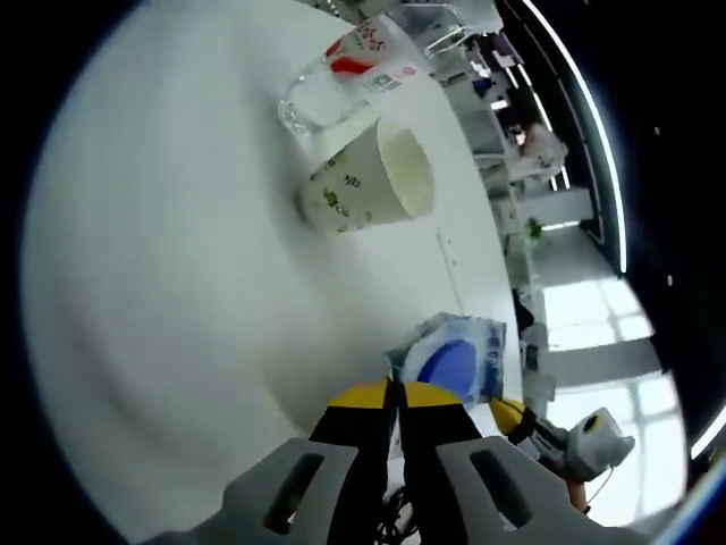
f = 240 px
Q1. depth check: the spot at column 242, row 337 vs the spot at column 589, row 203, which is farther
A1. spot at column 589, row 203

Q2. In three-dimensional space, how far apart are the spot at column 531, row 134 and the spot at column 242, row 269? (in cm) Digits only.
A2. 246

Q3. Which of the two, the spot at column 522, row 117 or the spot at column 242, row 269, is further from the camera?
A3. spot at column 522, row 117

